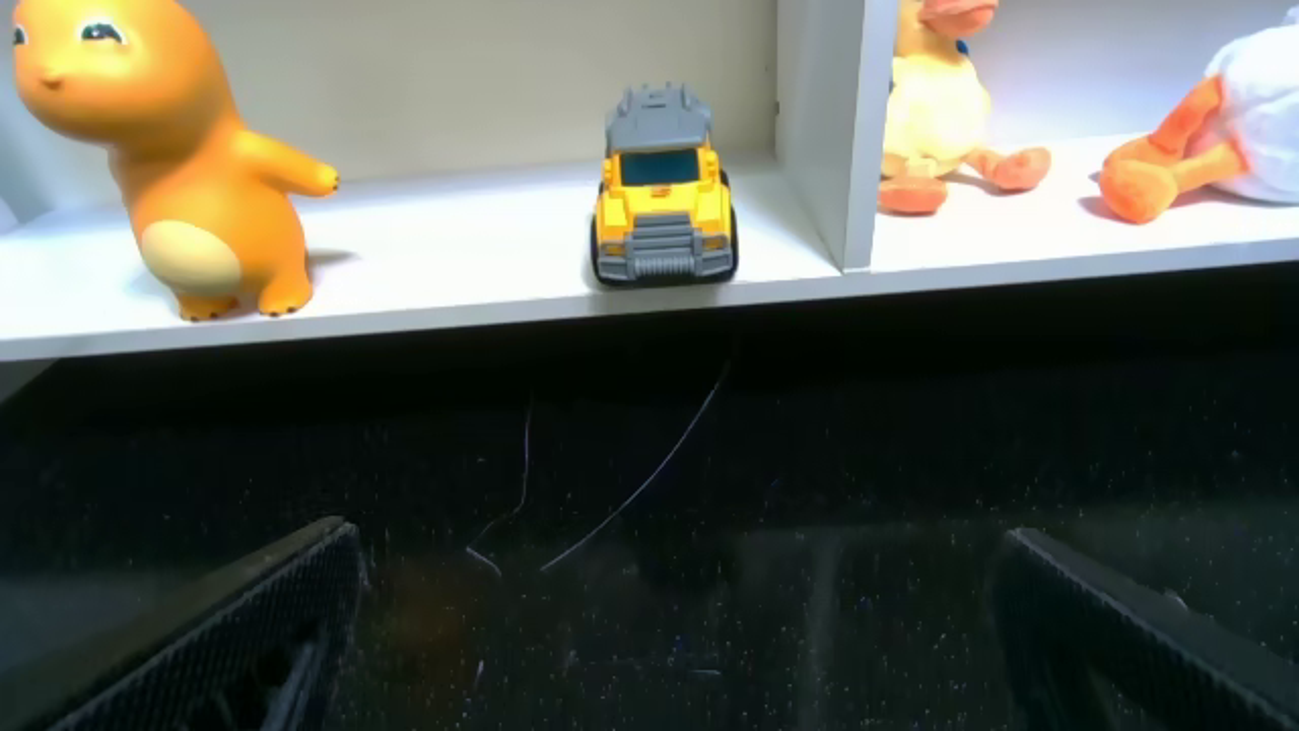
Question: Suppose the duck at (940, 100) stays put and the yellow plastic toy truck gets nudged toward it. Seen from the camera, does the yellow plastic toy truck slide left or right?
Answer: right

Question: Say the duck is blown leftward. Does it drift toward the middle or the edge of the image?
Answer: the middle

